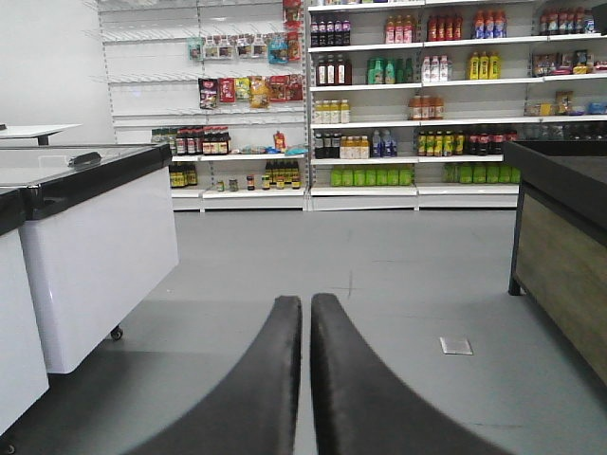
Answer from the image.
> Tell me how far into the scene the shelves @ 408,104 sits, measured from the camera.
392.6 centimetres, roughly.
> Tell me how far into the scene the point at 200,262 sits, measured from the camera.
286.3 centimetres, roughly.
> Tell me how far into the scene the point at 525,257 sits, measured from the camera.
209.6 centimetres, roughly.
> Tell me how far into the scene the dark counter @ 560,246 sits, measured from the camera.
173.8 centimetres, roughly.
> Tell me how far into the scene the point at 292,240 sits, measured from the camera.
318.3 centimetres, roughly.
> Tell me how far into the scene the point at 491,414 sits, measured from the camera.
149.5 centimetres, roughly.
